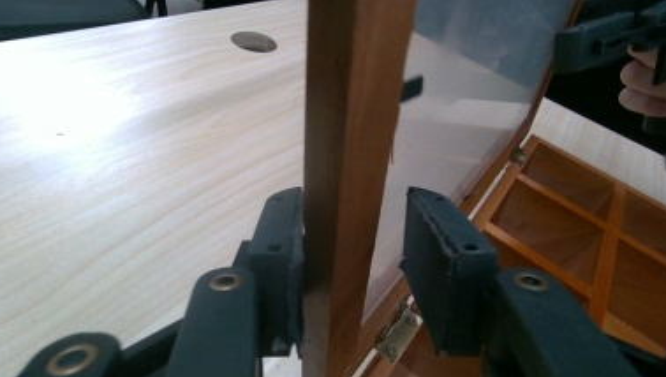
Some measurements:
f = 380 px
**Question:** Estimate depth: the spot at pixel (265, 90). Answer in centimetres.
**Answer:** 34.2 centimetres

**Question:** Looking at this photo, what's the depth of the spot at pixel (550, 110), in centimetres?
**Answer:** 47.5 centimetres

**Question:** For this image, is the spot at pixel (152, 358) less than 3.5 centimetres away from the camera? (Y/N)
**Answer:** N

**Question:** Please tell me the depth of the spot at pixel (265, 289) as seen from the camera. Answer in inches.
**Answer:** 2.9 inches

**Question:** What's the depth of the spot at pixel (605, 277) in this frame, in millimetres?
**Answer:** 196 millimetres

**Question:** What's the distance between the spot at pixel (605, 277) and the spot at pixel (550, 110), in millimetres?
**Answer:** 336 millimetres

